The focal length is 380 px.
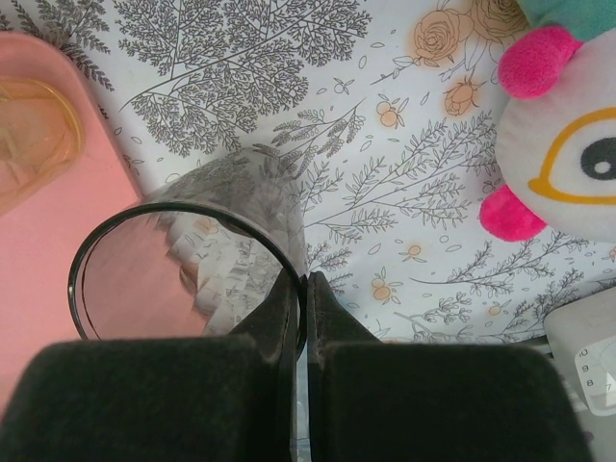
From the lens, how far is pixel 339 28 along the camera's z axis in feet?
0.714

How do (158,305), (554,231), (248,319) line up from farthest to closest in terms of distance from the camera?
1. (554,231)
2. (158,305)
3. (248,319)

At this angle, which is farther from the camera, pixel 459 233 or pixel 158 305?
pixel 459 233

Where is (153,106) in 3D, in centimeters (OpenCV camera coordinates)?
(-9.7, -7.7, 23.5)

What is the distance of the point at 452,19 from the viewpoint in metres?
0.216

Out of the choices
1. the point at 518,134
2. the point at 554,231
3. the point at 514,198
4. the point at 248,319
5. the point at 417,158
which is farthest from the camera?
the point at 554,231

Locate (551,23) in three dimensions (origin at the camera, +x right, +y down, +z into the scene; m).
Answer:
(0.116, -0.099, 0.180)

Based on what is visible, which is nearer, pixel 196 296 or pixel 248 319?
pixel 248 319

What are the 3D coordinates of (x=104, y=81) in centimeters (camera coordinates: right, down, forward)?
(-12.5, -9.0, 22.8)

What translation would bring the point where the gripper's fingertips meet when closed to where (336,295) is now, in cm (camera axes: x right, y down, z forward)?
(2.2, 3.2, 14.4)

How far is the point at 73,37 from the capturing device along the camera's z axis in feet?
0.715

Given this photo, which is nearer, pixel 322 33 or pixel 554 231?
pixel 322 33

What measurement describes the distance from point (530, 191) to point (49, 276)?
33.0 centimetres

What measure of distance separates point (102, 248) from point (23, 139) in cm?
10.0

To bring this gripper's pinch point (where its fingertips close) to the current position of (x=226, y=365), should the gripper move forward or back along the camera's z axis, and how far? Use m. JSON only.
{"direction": "back", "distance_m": 0.115}

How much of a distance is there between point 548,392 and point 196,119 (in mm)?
240

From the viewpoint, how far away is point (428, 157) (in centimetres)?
25.0

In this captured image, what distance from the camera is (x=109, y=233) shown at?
0.129 meters

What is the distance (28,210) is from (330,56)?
22.8 centimetres

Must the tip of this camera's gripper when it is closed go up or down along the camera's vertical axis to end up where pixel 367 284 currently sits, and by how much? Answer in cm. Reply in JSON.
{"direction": "down", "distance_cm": 2.3}

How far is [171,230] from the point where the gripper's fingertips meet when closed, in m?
0.070

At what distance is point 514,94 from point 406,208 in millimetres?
101

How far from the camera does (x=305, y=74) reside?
0.748 ft

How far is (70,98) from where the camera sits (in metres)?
0.227

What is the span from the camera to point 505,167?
0.708 feet

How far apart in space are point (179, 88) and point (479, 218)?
0.676 ft

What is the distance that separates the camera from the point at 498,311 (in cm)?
30.2
